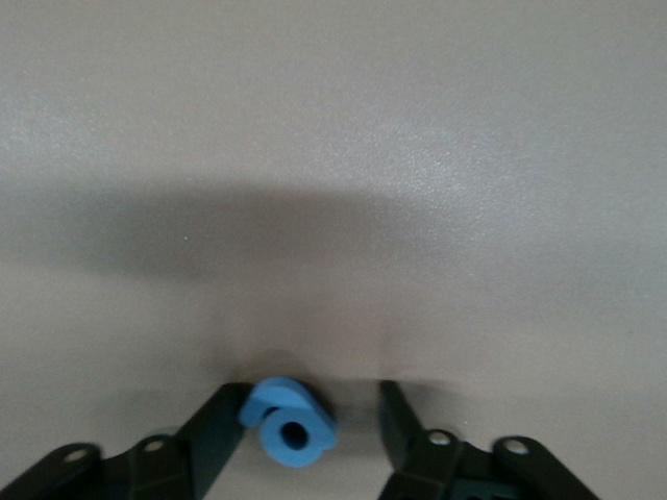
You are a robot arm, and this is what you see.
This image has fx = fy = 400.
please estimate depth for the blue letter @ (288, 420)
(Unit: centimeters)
Approximately 14.2 cm

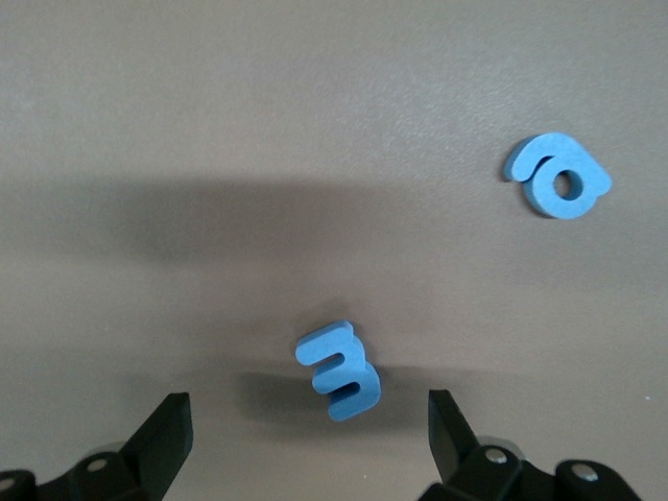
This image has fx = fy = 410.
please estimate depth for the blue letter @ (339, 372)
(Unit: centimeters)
Approximately 15.7 cm

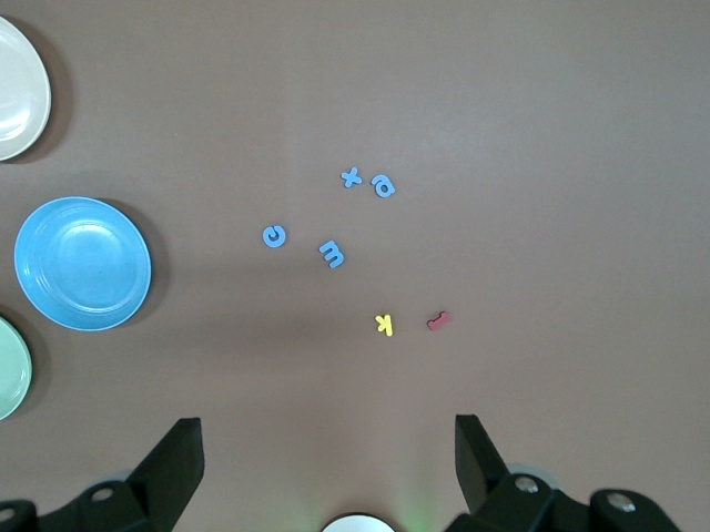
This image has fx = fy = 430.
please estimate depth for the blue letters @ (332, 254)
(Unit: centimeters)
Approximately 63.3 cm

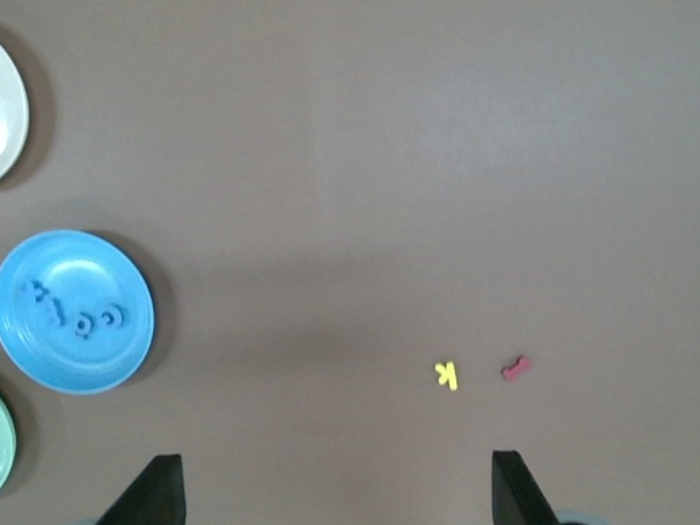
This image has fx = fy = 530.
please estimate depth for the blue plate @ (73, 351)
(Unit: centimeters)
Approximately 65.5 cm

